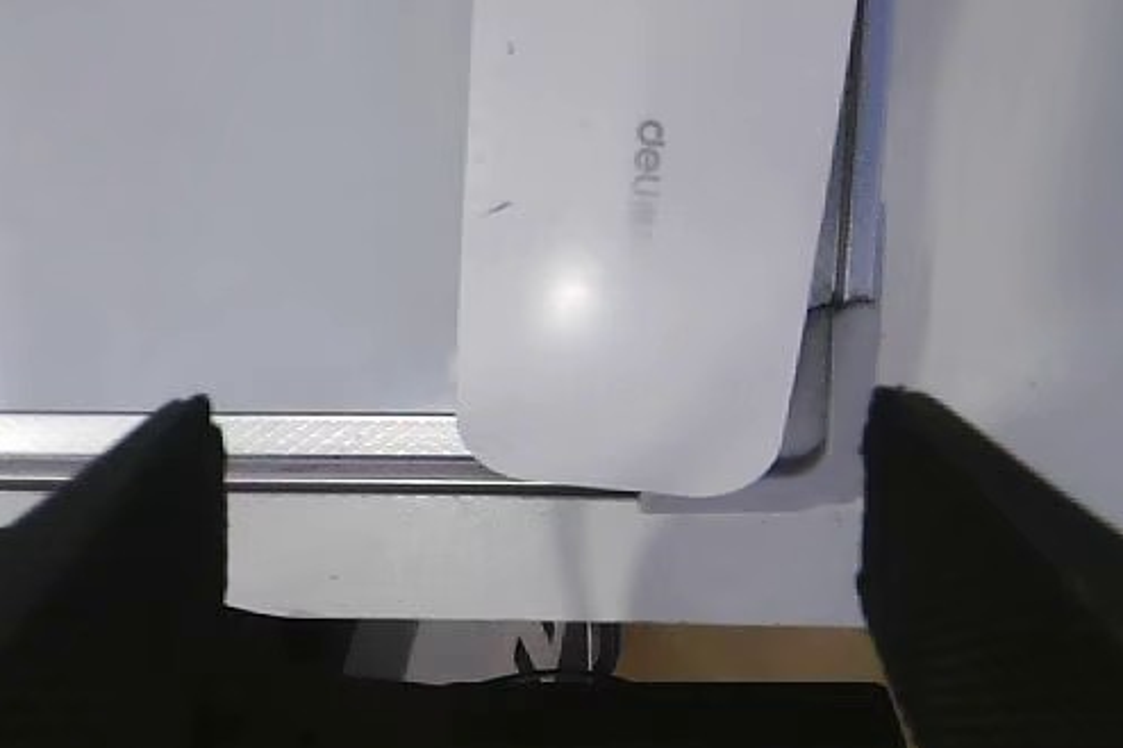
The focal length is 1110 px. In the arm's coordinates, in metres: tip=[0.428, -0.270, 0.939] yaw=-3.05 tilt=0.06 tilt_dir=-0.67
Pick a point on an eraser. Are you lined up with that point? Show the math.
Eraser: at (655, 126)
Where the gripper would land: (550, 200)
Error right in the picture ≈ 0.018 m
Error up in the picture ≈ 0.013 m
Picture right, in the arm's axes = (cos(yaw), sin(yaw)) = (cos(-3.05), sin(-3.05)) = (-0.996, -0.091)
Picture up, in the arm's axes = (-sin(yaw), cos(yaw)) = (0.091, -0.996)
Move = error right × picture right + error up × picture up = 0.018 × (-0.996, -0.091) + 0.013 × (0.091, -0.996) = (-0.017, -0.015) m
New position = tip + move = (0.428, -0.270) + (-0.017, -0.015) = (0.411, -0.285) m
Length of the move = √((-0.017)² + (-0.015)²) = 0.023 m
Lined up (within 0.02 m)? 0.023 ≥ 0.02, so no
